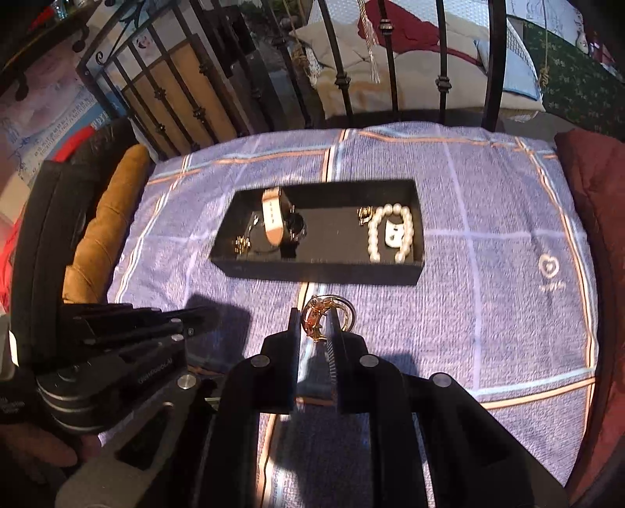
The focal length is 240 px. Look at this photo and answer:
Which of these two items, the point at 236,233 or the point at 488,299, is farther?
the point at 236,233

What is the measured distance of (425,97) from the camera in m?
0.743

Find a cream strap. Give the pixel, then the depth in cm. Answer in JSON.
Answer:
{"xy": [273, 222], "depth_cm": 21.1}

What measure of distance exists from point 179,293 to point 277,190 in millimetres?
172

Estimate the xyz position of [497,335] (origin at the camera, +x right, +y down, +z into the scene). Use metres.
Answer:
(0.164, 0.073, 0.155)

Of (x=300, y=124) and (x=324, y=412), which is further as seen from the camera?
(x=300, y=124)

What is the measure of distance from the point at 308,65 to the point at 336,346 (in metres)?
1.129

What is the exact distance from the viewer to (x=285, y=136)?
38.2 cm

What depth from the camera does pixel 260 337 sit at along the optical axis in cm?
21.3

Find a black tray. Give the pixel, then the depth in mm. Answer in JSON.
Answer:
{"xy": [313, 269], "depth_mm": 204}

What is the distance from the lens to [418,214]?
19.7 cm

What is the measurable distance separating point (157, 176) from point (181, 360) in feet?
1.614

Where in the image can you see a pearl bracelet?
[390,234]

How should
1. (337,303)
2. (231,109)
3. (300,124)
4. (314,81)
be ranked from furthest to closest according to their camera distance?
(300,124)
(314,81)
(231,109)
(337,303)

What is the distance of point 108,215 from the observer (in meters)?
0.320

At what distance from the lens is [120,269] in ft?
1.048

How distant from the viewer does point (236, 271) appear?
0.235 meters

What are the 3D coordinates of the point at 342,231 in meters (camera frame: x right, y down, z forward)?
(0.033, -0.022, 0.251)

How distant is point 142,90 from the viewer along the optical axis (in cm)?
52.5

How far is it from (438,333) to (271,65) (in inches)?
57.62
